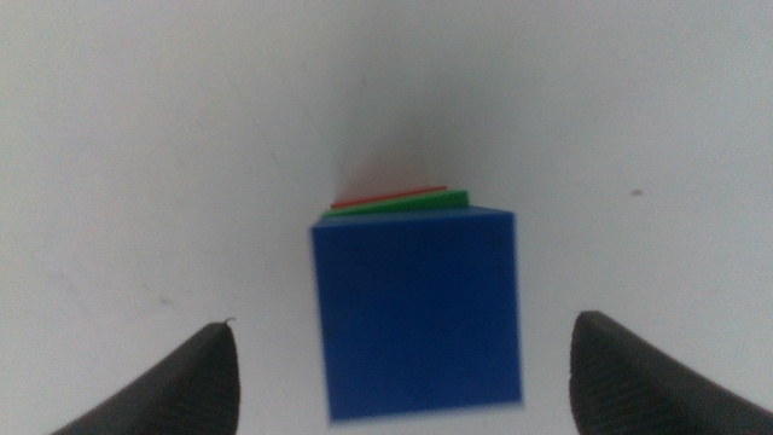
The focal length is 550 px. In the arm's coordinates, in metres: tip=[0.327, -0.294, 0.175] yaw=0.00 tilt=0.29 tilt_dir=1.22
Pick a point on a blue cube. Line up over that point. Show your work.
Blue cube: pixel (417, 266)
Going straight down, the gripper lands at: (389, 318)
Error right in the picture ≈ 0.009 m
Error up in the picture ≈ 0.015 m
Picture right, in the arm's axes = (cos(yaw), sin(yaw)) = (cos(0.00), sin(0.00)) = (1.000, 0.000)
Picture up, in the arm's axes = (-sin(yaw), cos(yaw)) = (0.000, 1.000)
Move = error right · picture right + error up · picture up = 0.009 · (1.000, 0.000) + 0.015 · (0.000, 1.000) = (0.009, 0.015) m
Goal = tip + move = (0.327, -0.294) + (0.009, 0.015) = (0.336, -0.279) m
Distance to move = √(0.009² + 0.015²) = 0.017 m
Lined up before moving (within 0.02 m)? 0.017 < 0.02, so yes
